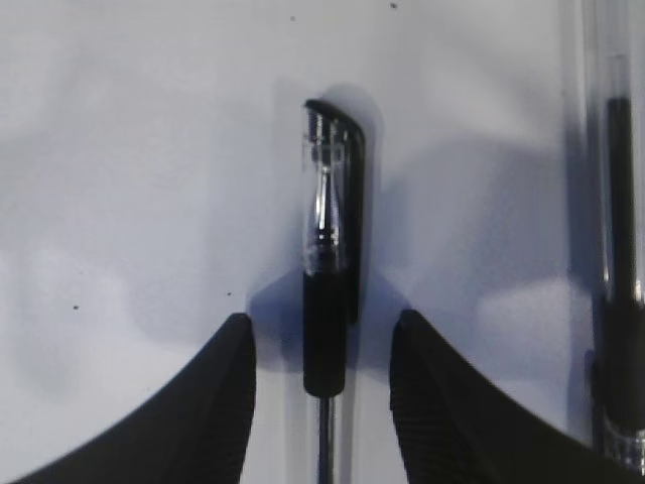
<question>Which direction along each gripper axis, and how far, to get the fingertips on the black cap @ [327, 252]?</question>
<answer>0.1 inches to the right, 0.9 inches up and 0.3 inches back.</answer>
